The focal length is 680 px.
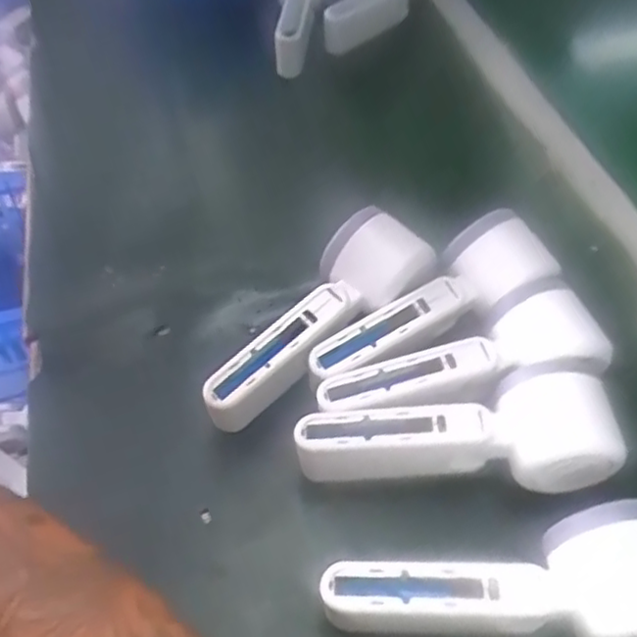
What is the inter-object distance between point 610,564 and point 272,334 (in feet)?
0.664

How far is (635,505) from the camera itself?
0.313 meters

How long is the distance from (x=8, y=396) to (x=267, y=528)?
646mm

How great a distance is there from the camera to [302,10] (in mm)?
569

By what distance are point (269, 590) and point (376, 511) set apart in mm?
69

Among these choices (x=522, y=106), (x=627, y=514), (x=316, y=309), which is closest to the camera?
(x=627, y=514)

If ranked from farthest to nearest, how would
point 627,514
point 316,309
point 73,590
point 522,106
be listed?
1. point 522,106
2. point 316,309
3. point 627,514
4. point 73,590

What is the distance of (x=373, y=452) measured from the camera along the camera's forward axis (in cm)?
35.2

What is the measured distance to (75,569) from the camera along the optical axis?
0.287m

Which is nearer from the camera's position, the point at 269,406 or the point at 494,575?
the point at 494,575

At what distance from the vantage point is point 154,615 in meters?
0.274

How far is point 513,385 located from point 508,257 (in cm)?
8.7

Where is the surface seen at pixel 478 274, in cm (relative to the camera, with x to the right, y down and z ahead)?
(9.7, -2.7, 41.2)

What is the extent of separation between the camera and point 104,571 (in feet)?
0.951

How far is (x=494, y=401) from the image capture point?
1.209 ft

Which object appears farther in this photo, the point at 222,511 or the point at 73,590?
the point at 222,511

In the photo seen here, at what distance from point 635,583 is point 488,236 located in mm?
201

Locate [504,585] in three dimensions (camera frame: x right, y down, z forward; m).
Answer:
(0.082, 0.118, 0.301)

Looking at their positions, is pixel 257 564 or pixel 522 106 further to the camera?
pixel 522 106

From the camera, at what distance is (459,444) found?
1.147 feet

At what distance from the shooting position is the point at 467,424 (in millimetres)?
349

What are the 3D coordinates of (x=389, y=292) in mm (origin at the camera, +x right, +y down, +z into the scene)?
(41, -15, 395)

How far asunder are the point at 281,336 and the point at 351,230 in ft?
0.254
